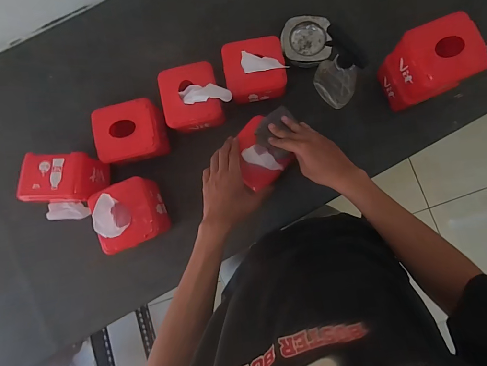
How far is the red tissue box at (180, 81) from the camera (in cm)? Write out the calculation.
Endpoints: (182, 65), (197, 130)
Real span ≈ 14.6 cm
Span in the image = √((197 − 182)² + (130 − 65)²) = 67 px
Focal length ≈ 290 px
Distance from the camera = focal length × real span / span in the image = 290 × 14.6 / 67 = 63.2 cm
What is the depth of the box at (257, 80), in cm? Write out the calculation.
Endpoints: (249, 39), (260, 101)
Real span ≈ 13.6 cm
Span in the image = √((260 − 249)² + (101 − 39)²) = 63 px
Distance from the camera = focal length × real span / span in the image = 290 × 13.6 / 63 = 62.6 cm
